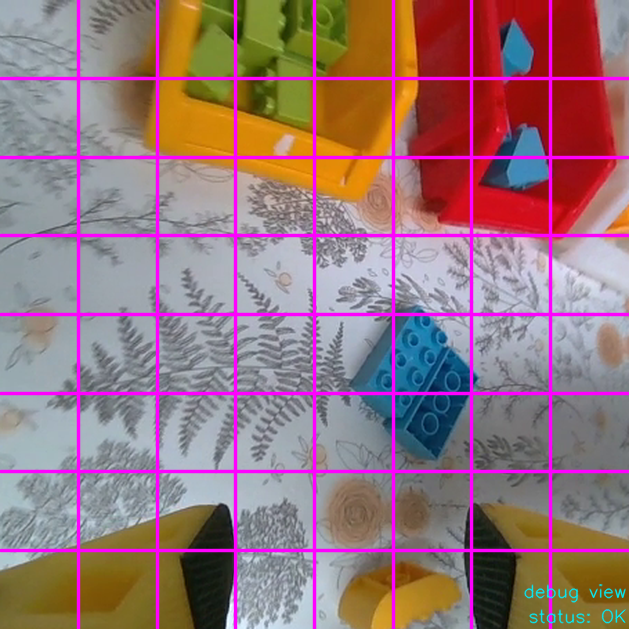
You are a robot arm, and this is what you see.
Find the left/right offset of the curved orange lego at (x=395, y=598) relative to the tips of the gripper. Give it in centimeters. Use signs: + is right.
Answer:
2.8
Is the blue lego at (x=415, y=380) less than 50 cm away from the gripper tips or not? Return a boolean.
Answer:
true
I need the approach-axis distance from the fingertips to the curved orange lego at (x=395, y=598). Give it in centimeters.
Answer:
12.3
